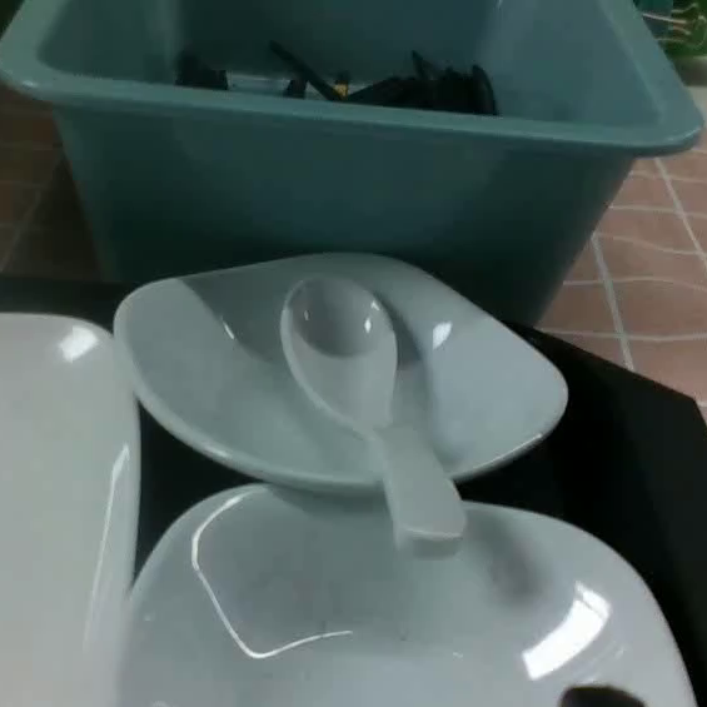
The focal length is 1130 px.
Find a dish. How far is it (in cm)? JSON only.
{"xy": [348, 671], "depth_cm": 28.7}
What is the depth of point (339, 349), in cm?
38.3
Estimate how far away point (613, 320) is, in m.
0.438
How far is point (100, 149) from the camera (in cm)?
37.2
